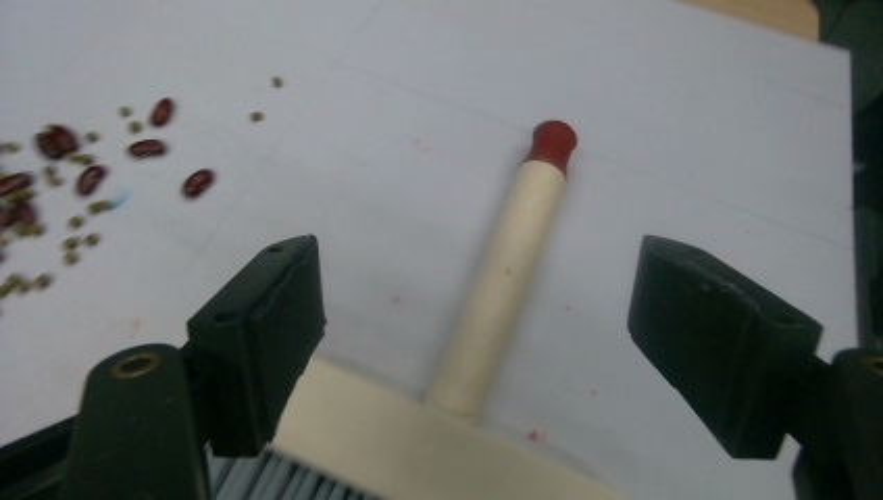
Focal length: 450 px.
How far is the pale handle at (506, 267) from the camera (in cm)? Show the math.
Real size ≈ 2.2 cm
Endpoints: (481, 258), (530, 277)
Apparent size = √((530 − 481)² + (277 − 258)²) = 53 px
Distance from the camera = focal length × real size ÷ apparent size = 450 × 2.2 ÷ 53 = 18.7 cm
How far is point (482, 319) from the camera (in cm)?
17.8
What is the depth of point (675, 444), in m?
0.174
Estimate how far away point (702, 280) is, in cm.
7.7
